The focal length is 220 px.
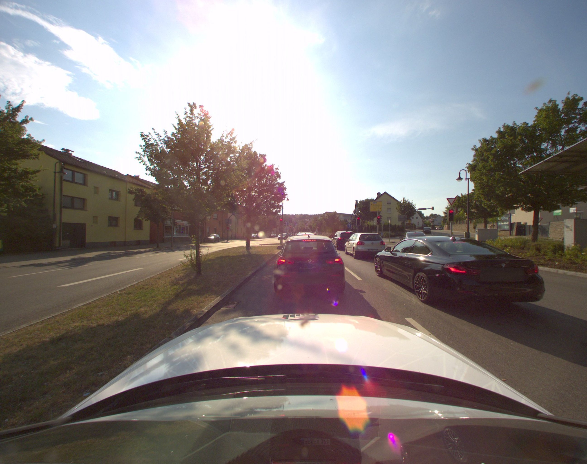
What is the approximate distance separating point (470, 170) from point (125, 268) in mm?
21027

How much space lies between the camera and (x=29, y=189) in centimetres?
1228

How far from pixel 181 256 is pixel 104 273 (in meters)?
6.05

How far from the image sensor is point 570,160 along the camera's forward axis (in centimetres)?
947

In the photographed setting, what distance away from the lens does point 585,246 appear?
823cm

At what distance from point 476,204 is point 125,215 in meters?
38.3

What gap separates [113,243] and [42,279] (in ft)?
60.4

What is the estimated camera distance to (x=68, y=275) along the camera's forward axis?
8332 millimetres

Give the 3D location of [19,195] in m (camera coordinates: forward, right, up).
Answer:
(11.79, -14.92, 1.85)

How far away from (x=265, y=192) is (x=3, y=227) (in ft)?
56.8

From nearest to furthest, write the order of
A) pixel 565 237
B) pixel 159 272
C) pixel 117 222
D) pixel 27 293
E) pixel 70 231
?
pixel 27 293 < pixel 159 272 < pixel 565 237 < pixel 70 231 < pixel 117 222

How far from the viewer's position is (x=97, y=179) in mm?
20882

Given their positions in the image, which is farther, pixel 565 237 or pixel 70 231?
pixel 70 231

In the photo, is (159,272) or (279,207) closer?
(159,272)

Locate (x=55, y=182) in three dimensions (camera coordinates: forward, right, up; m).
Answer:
(17.20, -18.94, 3.73)

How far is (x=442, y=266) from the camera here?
4.14 metres

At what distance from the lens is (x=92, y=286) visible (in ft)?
20.9

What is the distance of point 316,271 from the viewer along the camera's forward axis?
16.0ft

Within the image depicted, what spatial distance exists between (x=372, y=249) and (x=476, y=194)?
10258 millimetres

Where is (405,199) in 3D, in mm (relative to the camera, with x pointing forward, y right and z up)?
(58213, 28530, 8257)

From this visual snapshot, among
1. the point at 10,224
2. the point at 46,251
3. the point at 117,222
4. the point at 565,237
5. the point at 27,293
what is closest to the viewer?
the point at 27,293

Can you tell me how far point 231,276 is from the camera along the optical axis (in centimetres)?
687

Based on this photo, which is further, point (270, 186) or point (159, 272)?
point (270, 186)
